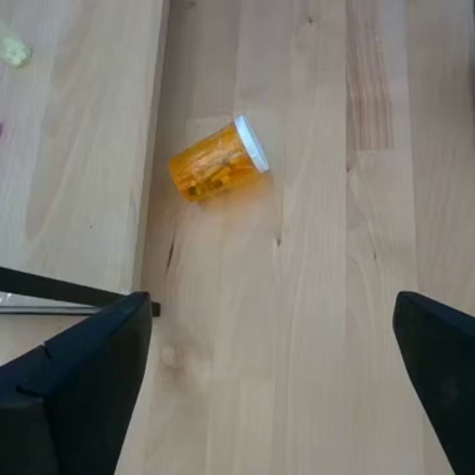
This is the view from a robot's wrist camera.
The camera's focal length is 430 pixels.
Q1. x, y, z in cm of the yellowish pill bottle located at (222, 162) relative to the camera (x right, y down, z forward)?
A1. [-0.6, -5.8, 31.4]

